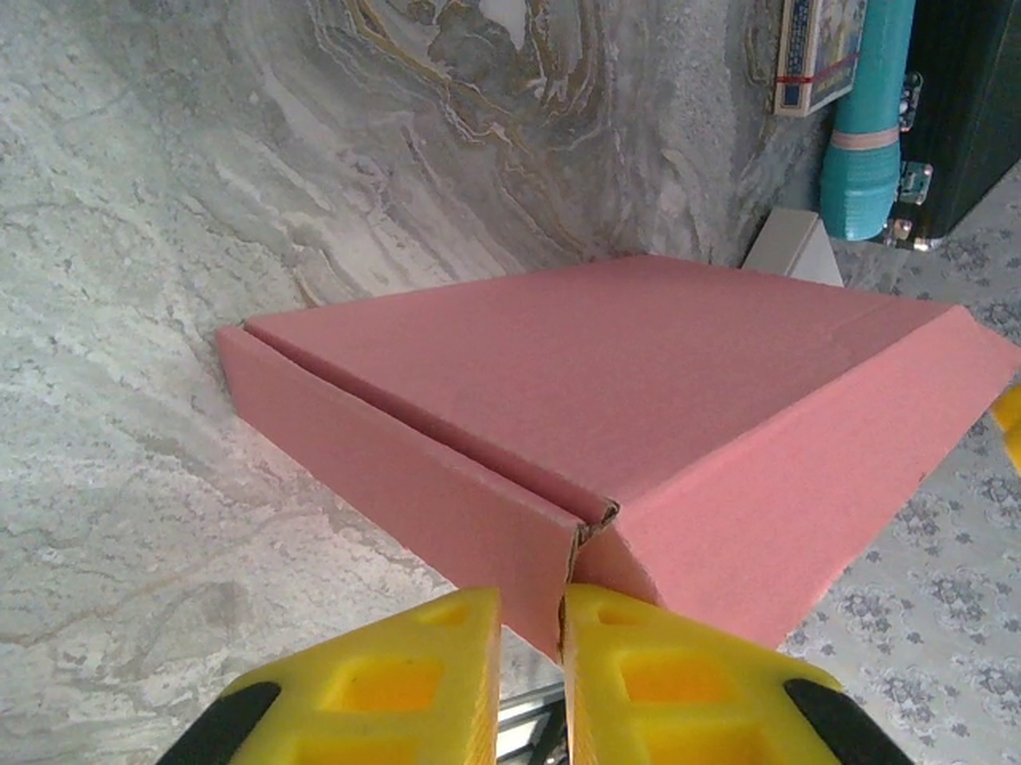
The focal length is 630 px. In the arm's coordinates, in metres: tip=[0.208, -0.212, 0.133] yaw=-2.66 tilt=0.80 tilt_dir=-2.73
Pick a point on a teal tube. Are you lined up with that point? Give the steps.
Teal tube: at (863, 155)
Spot straight below the gripper: (202, 365)
Offset right in the picture ~ 0.379 m
Offset up in the picture ~ 0.016 m
Picture right, in the arm's axes = (cos(yaw), sin(yaw)) = (cos(-2.66), sin(-2.66)) = (-0.886, -0.463)
Picture up, in the arm's axes = (-sin(yaw), cos(yaw)) = (0.463, -0.886)
Move = offset right * picture right + offset up * picture up = 0.379 * (-0.886, -0.463) + 0.016 * (0.463, -0.886) = (-0.328, -0.190) m
New position = tip + move = (0.208, -0.212) + (-0.328, -0.190) = (-0.120, -0.402) m
Length of the move = sqrt((-0.328)**2 + (-0.190)**2) = 0.379 m
Lined up (within 0.02 m)? 0.379 >= 0.02, so no
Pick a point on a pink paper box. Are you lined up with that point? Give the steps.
Pink paper box: at (686, 437)
Spot straight below the gripper: (202, 365)
Offset right in the picture ~ 0.040 m
Offset up in the picture ~ 0.013 m, ignoring height (the point only appears below the landing spot because of the viewpoint)
Picture right, in the arm's axes = (cos(yaw), sin(yaw)) = (cos(-2.66), sin(-2.66)) = (-0.886, -0.463)
Picture up, in the arm's axes = (-sin(yaw), cos(yaw)) = (0.463, -0.886)
Move = offset right * picture right + offset up * picture up = 0.040 * (-0.886, -0.463) + 0.013 * (0.463, -0.886) = (-0.029, -0.030) m
New position = tip + move = (0.208, -0.212) + (-0.029, -0.030) = (0.179, -0.242) m
Length of the move = sqrt((-0.029)**2 + (-0.030)**2) = 0.042 m
Lined up (within 0.02 m)? 0.042 >= 0.02, so no
